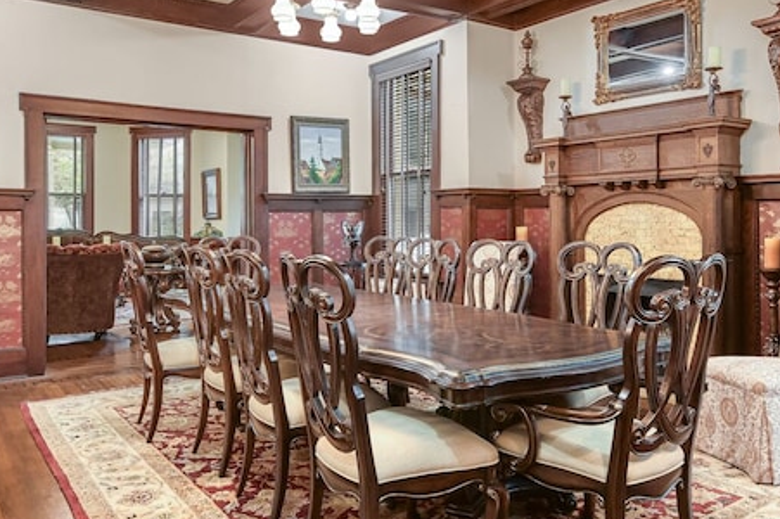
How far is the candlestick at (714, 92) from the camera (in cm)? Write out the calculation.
Endpoints: (711, 64), (714, 115)
True size ~ 32.5 cm
Size in the image = sqrt((714 - 711)**2 + (115 - 64)**2) = 51 px
Focal length ~ 640 px
Depth = focal length * true size / size in the image = 640 * 32.5 / 51 = 407.8 cm
